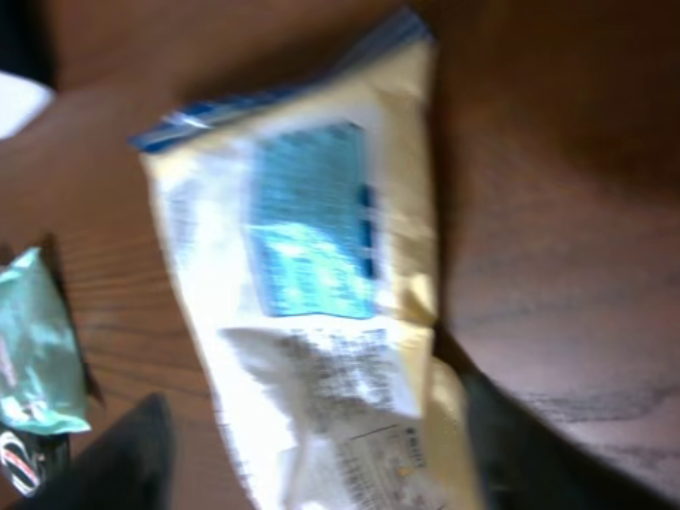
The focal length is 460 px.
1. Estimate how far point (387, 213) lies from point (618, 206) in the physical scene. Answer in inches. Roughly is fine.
3 inches
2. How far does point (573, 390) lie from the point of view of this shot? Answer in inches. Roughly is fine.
6 inches
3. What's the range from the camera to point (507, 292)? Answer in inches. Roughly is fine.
6 inches
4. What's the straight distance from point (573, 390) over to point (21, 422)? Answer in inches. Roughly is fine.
13 inches
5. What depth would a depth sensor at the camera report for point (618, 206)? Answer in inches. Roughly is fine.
6 inches
